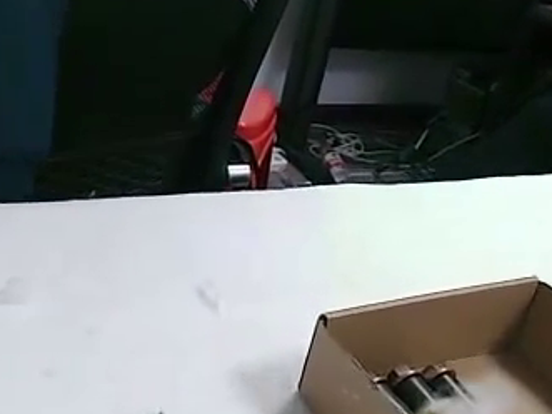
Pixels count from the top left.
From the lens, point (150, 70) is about 67cm away.
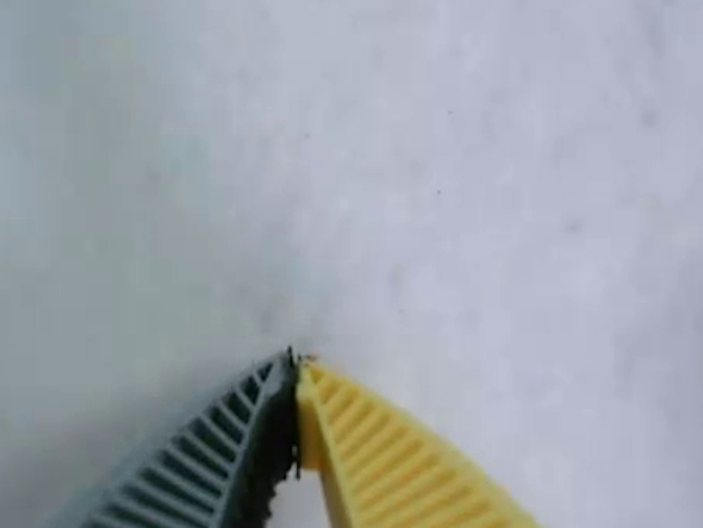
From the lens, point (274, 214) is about 15cm away.
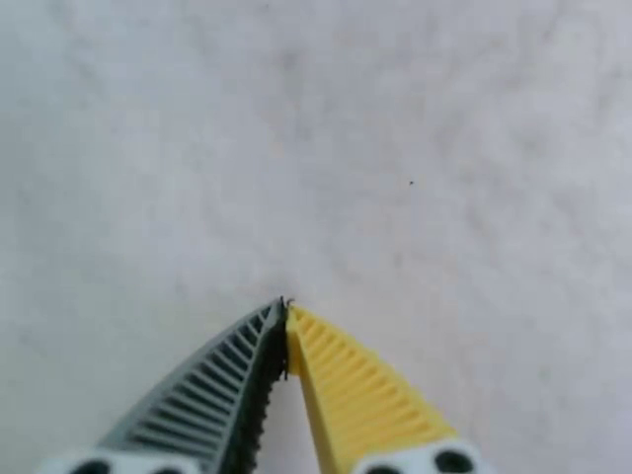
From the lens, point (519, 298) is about 13cm away.
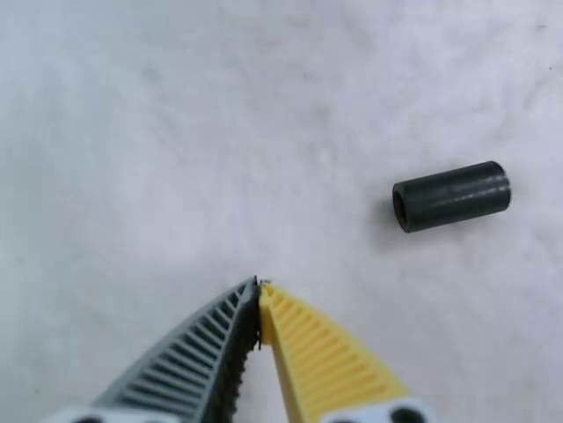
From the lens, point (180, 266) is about 15cm away.
